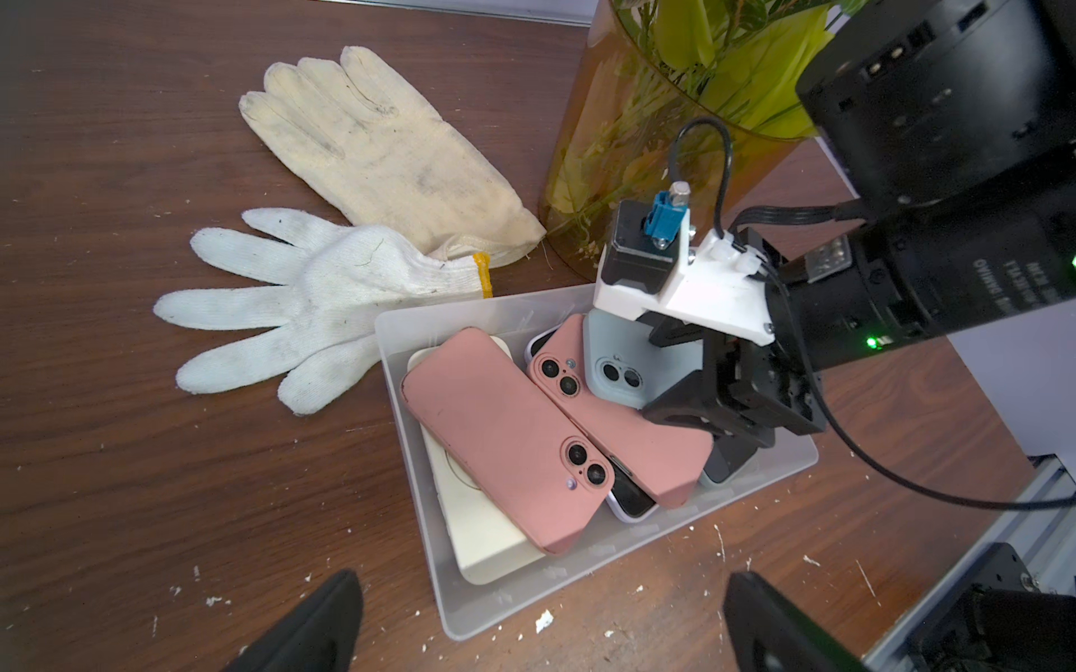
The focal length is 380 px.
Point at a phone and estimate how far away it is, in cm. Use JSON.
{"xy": [543, 472], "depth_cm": 24.9}
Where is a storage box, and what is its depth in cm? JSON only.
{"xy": [420, 327], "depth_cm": 26.5}
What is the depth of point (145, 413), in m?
0.22
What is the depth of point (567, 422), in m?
0.26
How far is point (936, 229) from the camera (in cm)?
14.2
